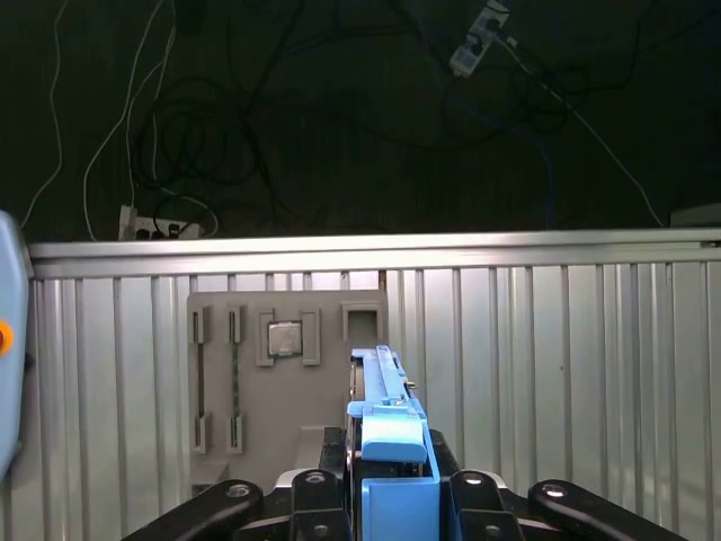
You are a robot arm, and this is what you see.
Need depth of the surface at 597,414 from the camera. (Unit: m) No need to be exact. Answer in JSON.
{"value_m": 0.5}

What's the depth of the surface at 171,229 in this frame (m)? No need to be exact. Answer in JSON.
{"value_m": 1.3}

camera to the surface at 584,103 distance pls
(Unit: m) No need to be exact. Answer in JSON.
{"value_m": 1.3}

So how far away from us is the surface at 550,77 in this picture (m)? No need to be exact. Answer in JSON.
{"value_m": 1.3}

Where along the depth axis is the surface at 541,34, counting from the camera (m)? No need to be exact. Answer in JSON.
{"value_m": 1.3}

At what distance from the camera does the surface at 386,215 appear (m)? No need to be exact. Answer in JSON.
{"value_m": 1.3}

